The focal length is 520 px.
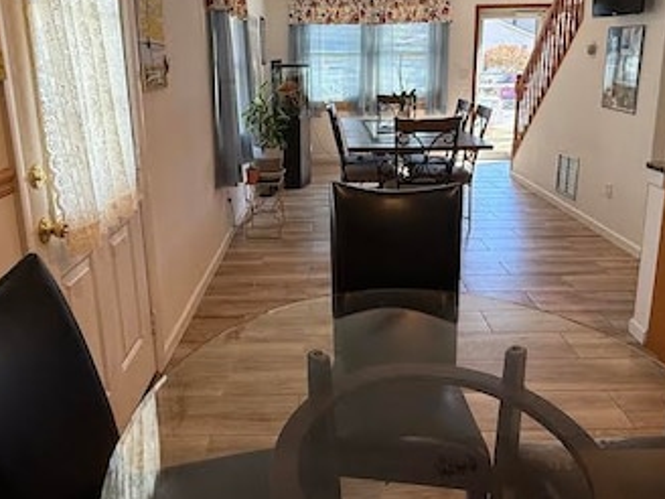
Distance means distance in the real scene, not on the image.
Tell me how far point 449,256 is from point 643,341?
4.69ft

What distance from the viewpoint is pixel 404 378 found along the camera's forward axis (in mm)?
1531

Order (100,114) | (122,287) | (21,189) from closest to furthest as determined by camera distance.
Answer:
1. (21,189)
2. (100,114)
3. (122,287)

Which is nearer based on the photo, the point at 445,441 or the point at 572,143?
the point at 445,441

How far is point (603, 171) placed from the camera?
404 centimetres

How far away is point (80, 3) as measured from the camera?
58.8 inches

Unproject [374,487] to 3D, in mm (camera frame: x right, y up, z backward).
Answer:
(133, -740, -1821)

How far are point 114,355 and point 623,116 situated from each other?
3.66 m

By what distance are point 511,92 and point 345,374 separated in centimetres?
669

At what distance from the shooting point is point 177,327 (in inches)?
109

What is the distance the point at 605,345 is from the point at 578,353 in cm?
11

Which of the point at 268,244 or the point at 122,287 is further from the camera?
the point at 268,244

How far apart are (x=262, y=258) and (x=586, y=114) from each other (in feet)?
9.61

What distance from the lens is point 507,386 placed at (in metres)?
1.42

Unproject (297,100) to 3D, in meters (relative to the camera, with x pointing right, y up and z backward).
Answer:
(-0.37, 1.59, -5.28)

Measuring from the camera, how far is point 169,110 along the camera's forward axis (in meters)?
2.52

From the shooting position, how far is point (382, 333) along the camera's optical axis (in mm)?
1861

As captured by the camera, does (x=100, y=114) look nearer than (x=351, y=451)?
No

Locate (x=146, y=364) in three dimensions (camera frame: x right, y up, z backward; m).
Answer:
(-0.82, -0.48, -2.41)

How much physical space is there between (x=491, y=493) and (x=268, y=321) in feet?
3.28

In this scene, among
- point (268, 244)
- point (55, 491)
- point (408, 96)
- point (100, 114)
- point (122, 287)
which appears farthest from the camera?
point (408, 96)

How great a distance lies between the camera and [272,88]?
18.1ft

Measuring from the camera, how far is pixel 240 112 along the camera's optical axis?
160 inches
